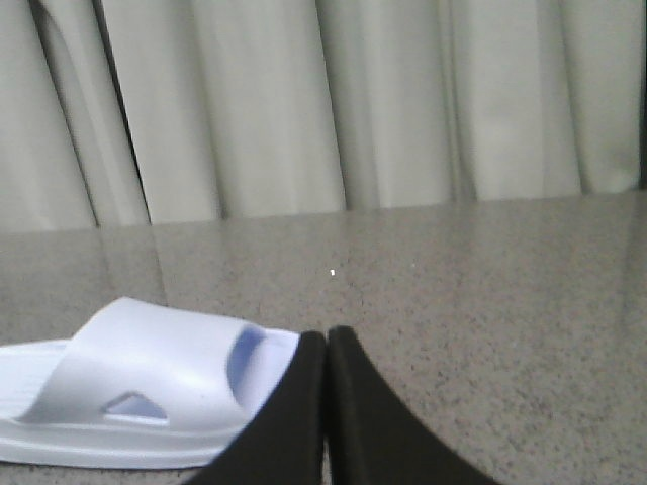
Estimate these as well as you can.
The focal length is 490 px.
The camera depth at the spot at pixel (446, 375) is 28.6 cm.
The camera depth at the spot at pixel (237, 446) is 7.1 cm.
The camera depth at the spot at pixel (202, 435) is 23.2 cm.
